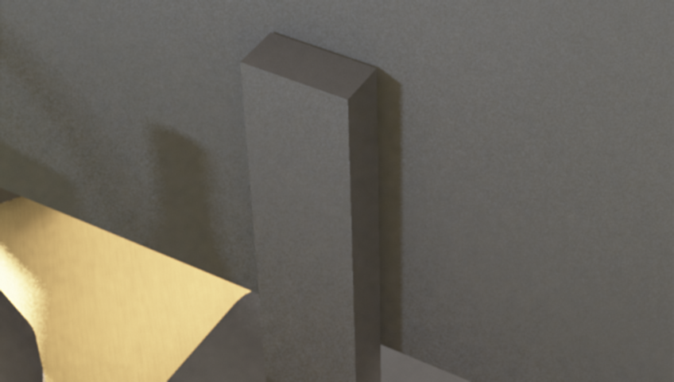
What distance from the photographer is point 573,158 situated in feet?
2.39

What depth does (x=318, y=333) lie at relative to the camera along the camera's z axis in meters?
0.85

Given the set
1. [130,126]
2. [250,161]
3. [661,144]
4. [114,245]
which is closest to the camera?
[661,144]

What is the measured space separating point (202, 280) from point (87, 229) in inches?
3.52

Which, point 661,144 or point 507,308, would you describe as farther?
point 507,308

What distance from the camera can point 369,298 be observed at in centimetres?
83.9

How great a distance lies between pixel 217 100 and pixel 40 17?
0.10m

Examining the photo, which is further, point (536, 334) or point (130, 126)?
point (130, 126)

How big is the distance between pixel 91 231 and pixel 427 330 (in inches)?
12.53

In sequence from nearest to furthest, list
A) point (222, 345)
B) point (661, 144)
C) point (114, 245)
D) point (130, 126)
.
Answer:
point (661, 144) → point (130, 126) → point (222, 345) → point (114, 245)

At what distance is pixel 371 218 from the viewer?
807 millimetres

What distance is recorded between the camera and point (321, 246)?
0.81 metres

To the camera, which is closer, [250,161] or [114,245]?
[250,161]

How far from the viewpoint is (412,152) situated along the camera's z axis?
30.60 inches

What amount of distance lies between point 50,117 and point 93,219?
0.221ft

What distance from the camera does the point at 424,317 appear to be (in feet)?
2.77

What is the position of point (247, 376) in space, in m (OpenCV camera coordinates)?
(-0.051, 0.106, 0.985)

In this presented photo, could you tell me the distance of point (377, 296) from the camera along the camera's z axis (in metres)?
0.85

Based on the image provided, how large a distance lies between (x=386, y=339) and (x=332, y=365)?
0.03 meters

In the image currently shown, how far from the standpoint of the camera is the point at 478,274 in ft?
2.64

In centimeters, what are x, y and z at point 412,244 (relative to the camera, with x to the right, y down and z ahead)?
(3.6, 2.5, 81.6)

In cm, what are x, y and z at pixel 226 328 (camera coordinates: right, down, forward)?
(-6.5, 8.1, 101.3)

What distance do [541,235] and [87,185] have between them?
27.7 centimetres
